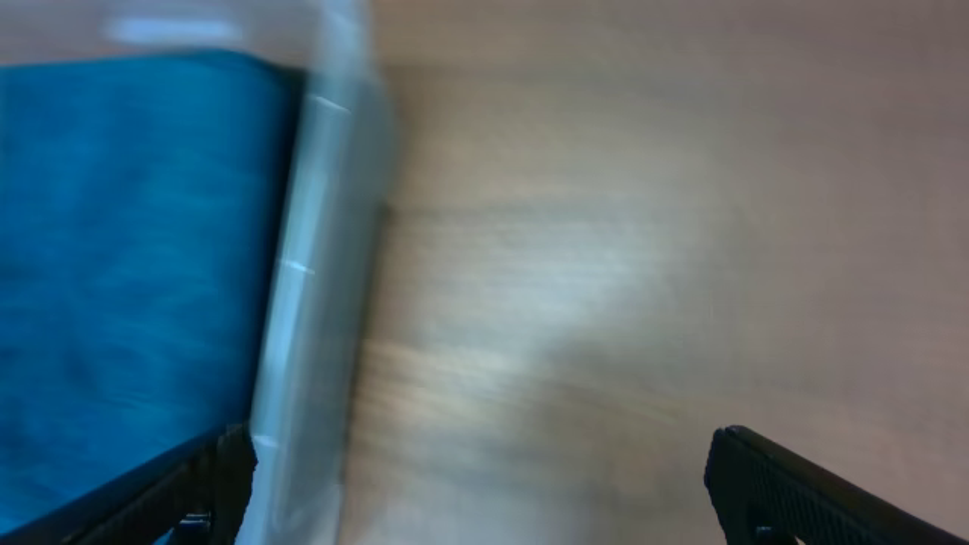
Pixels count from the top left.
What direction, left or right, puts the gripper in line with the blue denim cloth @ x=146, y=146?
Left.
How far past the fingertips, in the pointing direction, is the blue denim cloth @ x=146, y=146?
17.6 cm.
